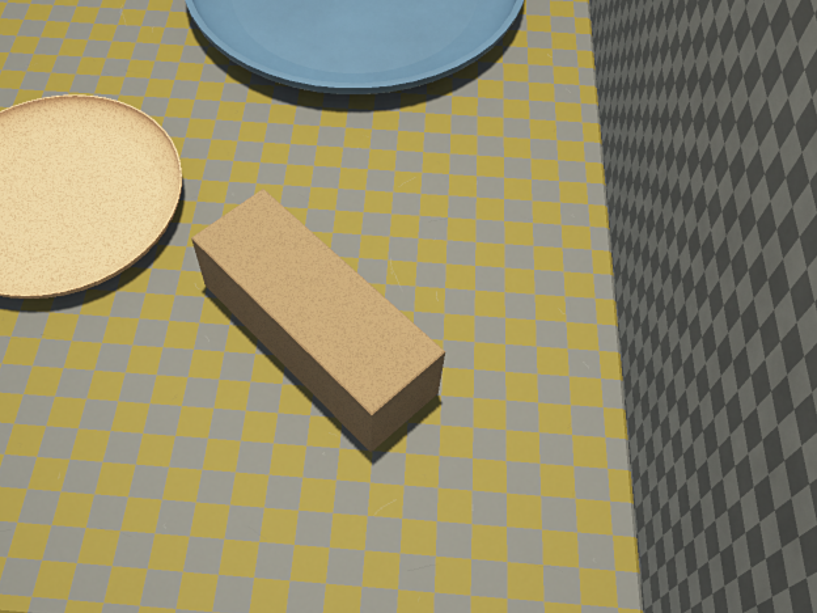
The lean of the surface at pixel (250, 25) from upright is 89°.
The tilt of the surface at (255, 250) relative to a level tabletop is 0°.
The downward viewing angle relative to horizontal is 58°.
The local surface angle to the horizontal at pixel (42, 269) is 0°.
